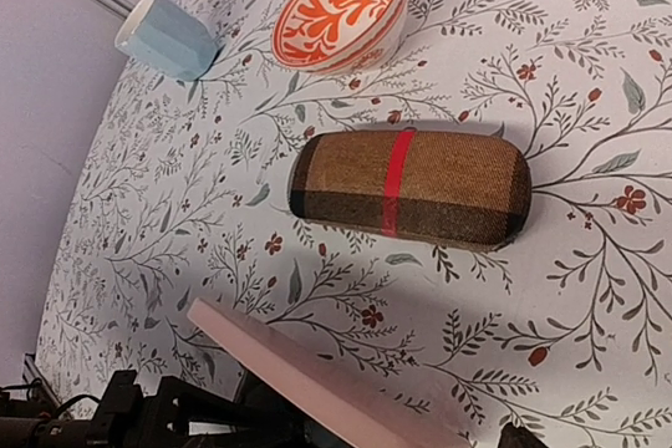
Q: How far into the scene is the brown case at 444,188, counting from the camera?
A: 20.9 cm
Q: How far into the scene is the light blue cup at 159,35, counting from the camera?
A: 39.5 cm
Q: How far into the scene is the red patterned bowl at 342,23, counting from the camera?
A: 32.3 cm
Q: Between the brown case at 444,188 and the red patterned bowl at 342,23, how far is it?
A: 20.0 cm
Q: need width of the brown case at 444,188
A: 5.8 cm
